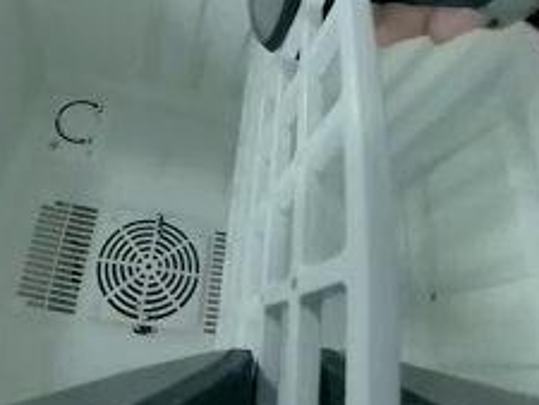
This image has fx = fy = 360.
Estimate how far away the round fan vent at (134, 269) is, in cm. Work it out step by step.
Physical size ≈ 8.4 cm
Edge pixels: (97, 269), (197, 269)
Apparent size = 197 − 97 = 100 px
Distance from the camera = focal length × physical size ÷ apparent size = 360 × 8.4 ÷ 100 = 30.2 cm
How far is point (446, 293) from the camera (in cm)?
30.8
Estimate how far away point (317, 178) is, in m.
0.105
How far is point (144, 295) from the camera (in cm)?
27.8
